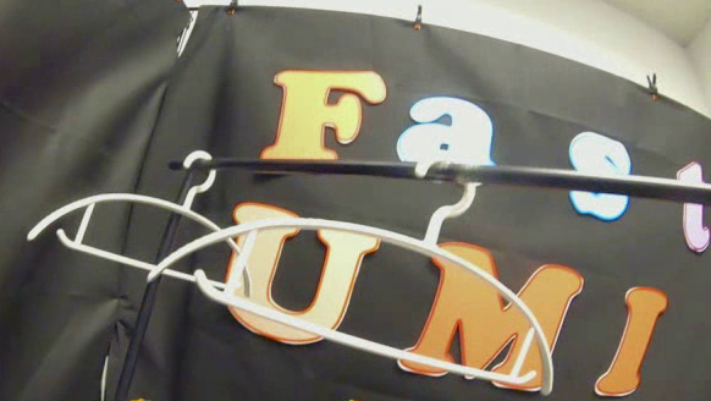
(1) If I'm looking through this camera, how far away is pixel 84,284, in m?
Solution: approx. 0.696 m
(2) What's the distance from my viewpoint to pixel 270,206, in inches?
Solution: approx. 33.4 in
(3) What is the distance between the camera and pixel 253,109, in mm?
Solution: approx. 915 mm
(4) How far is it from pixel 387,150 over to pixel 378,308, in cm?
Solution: approx. 38.3 cm
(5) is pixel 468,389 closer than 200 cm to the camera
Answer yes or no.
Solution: yes
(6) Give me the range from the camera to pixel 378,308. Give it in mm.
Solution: approx. 771 mm
